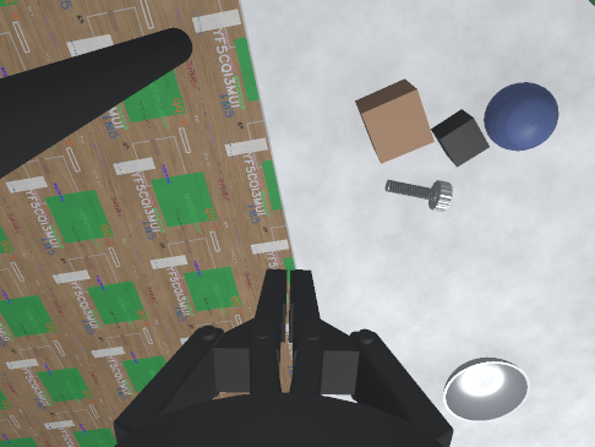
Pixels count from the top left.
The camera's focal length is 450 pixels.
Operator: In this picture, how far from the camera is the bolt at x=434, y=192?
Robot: 0.423 meters.
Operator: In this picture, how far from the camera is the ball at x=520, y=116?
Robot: 0.354 meters.
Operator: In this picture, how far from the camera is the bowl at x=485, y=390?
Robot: 0.563 meters.
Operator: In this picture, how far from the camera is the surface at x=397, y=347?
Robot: 0.536 meters.
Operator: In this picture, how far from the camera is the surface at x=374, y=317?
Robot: 0.515 meters.
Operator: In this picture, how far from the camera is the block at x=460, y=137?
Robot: 0.385 meters.
